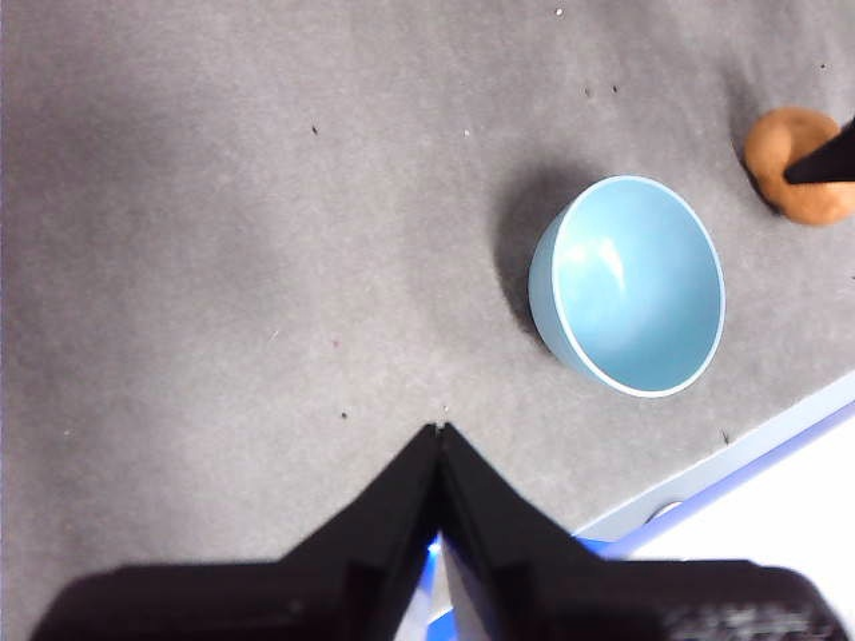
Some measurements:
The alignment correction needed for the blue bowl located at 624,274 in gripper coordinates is 11.8cm to the right and 3.6cm down.
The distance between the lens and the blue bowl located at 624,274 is 38.7cm.
